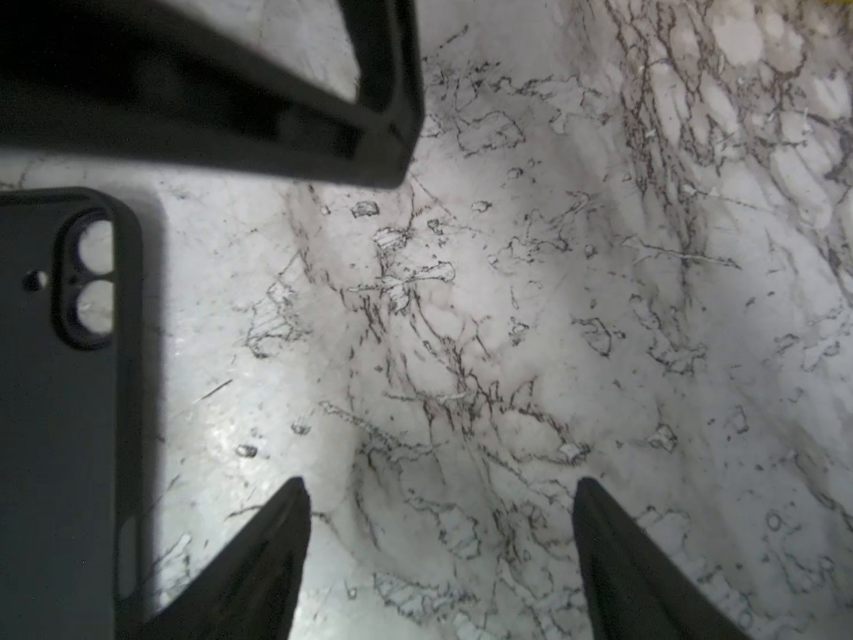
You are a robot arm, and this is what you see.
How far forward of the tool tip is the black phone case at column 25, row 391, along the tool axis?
approximately 1 inch
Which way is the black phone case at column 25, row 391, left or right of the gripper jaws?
left
